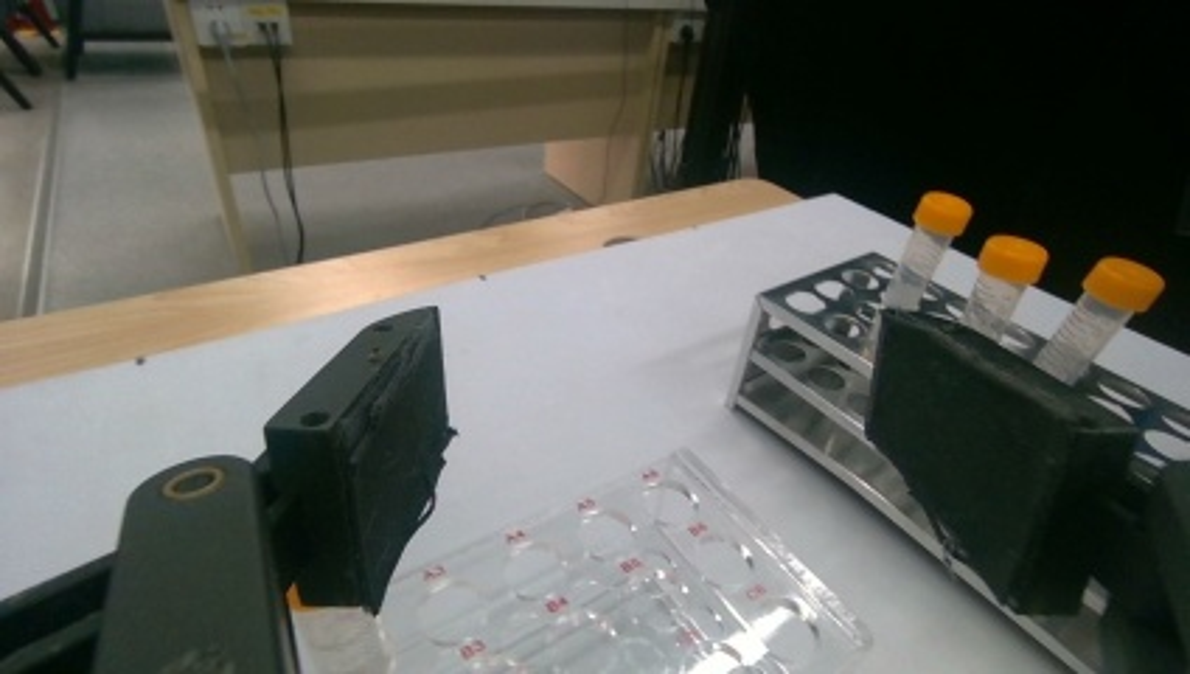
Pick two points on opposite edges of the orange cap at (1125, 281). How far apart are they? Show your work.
Physical span ≈ 1.7 cm
Opposite edges: (1109, 306), (1135, 266)
Span in pixels = √((1135 − 1109)² + (306 − 266)²) = 48 px
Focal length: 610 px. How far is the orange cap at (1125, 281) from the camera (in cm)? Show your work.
Depth = focal length × physical span ÷ span in pixels = 610 × 1.7 ÷ 48 = 21.6 cm
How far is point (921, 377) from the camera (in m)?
0.092
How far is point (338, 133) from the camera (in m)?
1.409
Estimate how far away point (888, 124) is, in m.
1.162
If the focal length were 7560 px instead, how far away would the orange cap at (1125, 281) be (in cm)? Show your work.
Depth = focal length × physical span ÷ span in pixels = 7560 × 1.7 ÷ 48 = 267.8 cm
